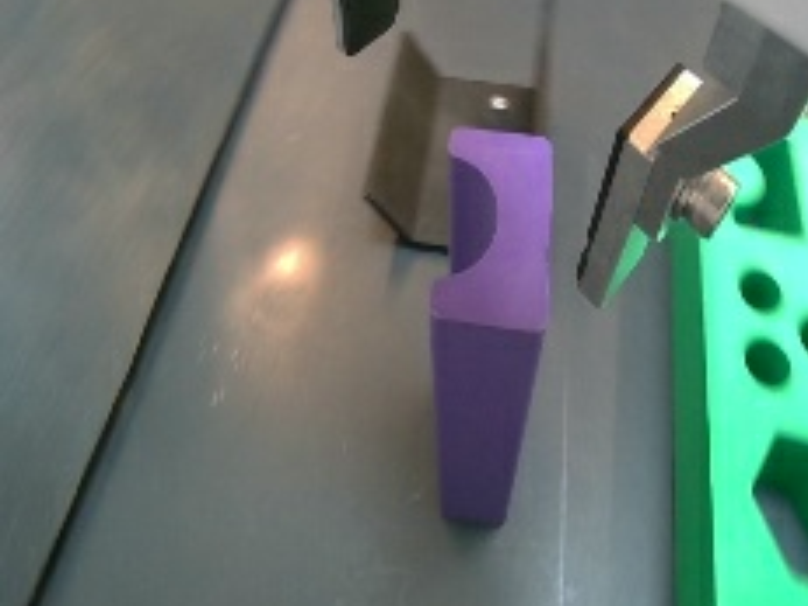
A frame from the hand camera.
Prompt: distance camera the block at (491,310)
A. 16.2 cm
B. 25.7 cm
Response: A. 16.2 cm

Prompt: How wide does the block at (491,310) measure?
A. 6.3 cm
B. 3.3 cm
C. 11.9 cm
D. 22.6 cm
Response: B. 3.3 cm

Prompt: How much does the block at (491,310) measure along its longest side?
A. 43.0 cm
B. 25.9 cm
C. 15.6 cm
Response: C. 15.6 cm

